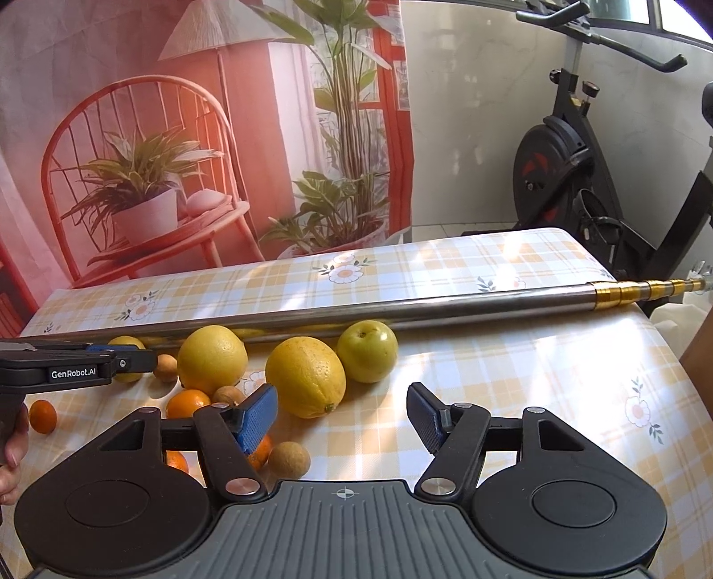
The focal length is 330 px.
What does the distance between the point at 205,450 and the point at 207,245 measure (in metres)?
0.670

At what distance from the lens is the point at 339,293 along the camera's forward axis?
34.8 cm

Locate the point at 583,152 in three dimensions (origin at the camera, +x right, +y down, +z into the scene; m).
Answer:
(0.675, -0.442, 0.661)

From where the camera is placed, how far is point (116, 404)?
0.863 feet

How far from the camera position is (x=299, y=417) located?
0.224 meters

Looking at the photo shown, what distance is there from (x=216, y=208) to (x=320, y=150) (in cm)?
27.4

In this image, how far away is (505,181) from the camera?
4.001 feet

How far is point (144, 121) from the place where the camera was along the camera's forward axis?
456mm

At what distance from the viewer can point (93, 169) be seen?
0.442m

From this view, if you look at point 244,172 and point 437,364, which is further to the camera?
point 244,172

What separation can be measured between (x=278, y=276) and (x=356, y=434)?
225 millimetres

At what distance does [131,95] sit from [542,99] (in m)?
1.380

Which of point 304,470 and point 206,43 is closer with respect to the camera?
point 304,470

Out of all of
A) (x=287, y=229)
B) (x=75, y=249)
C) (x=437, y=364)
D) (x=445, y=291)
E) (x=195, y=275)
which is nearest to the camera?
(x=437, y=364)

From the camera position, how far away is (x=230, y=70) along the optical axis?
49.1 centimetres

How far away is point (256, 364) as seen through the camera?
0.942ft

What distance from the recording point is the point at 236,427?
94 millimetres

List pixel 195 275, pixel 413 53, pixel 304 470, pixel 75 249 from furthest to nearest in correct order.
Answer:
pixel 413 53 > pixel 75 249 > pixel 195 275 > pixel 304 470

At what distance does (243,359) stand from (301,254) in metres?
0.617

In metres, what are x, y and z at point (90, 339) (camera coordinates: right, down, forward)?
(-0.290, 0.033, 0.305)

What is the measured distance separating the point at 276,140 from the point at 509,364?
63.5 centimetres

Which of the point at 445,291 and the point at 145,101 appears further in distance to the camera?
the point at 145,101

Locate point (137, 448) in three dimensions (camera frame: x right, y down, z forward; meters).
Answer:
(-0.056, 0.038, 0.073)
